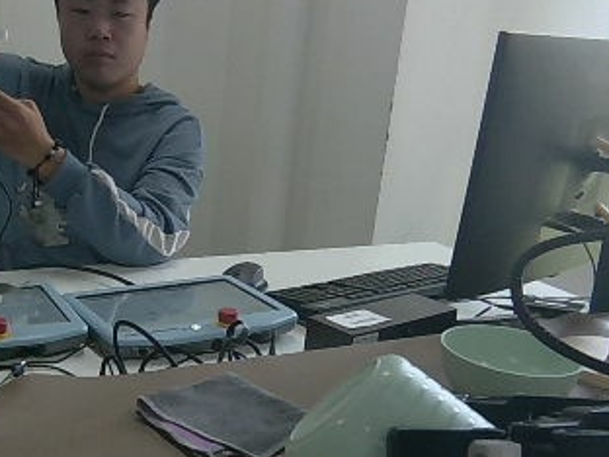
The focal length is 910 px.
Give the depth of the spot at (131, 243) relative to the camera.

roughly 5.1 ft

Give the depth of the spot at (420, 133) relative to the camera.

roughly 8.7 ft

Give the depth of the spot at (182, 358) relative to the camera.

roughly 3.9 ft

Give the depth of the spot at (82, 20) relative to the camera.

roughly 5.3 ft

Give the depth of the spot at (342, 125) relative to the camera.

roughly 8.8 ft

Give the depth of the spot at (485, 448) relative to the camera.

roughly 1.0 ft

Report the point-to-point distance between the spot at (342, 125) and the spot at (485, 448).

roughly 7.9 ft

